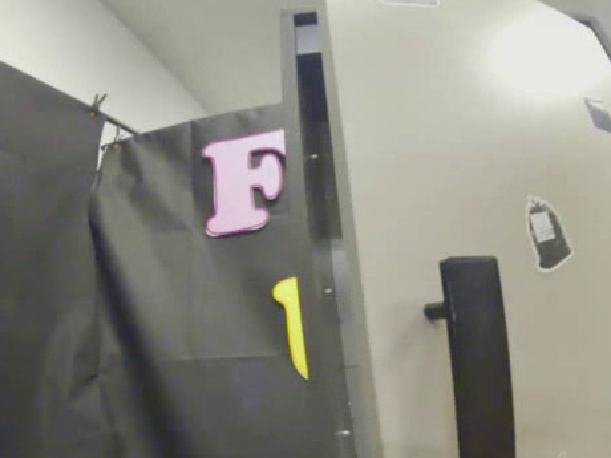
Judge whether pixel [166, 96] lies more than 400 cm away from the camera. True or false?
False

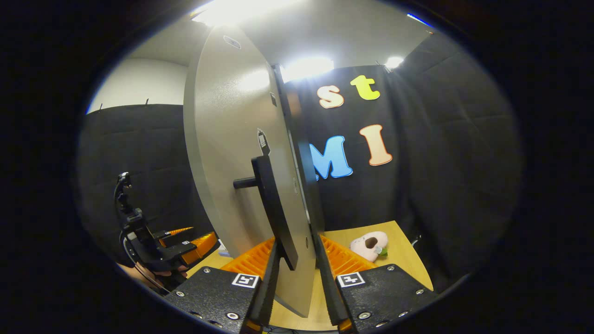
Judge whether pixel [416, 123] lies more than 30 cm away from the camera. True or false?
True

